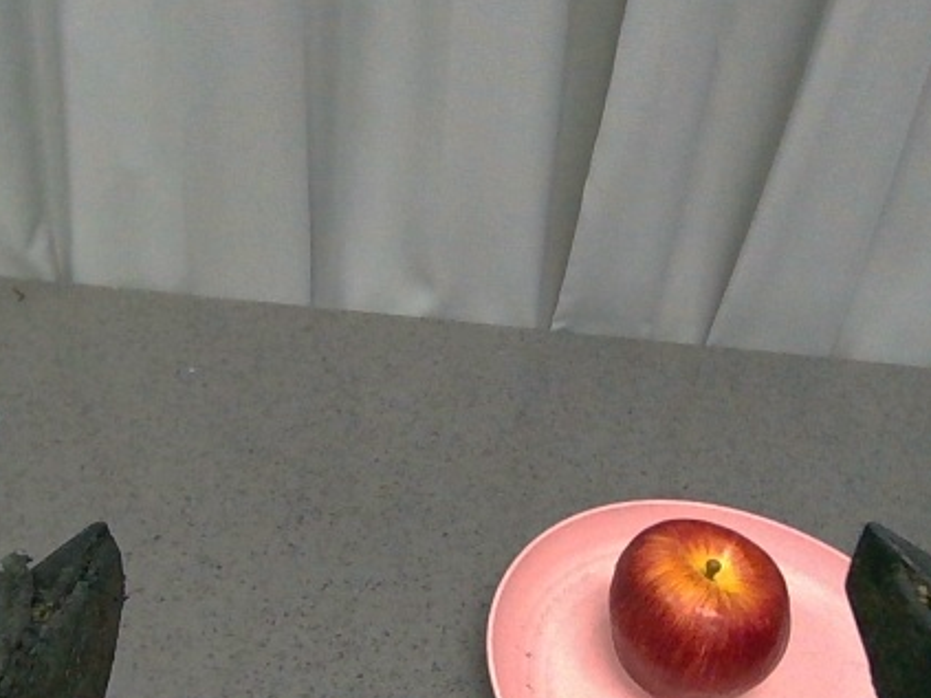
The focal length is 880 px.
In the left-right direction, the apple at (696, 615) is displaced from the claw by 12 centimetres right.
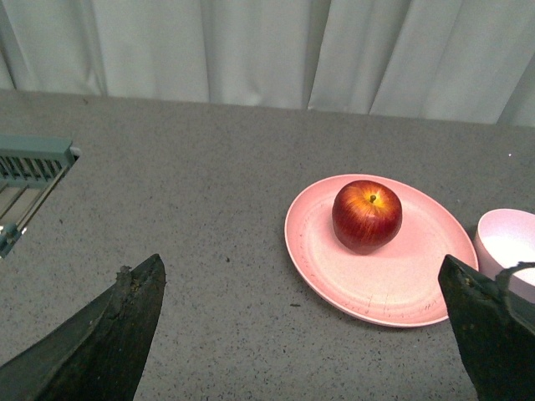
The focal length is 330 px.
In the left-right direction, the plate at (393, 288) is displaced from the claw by 13 centimetres right.
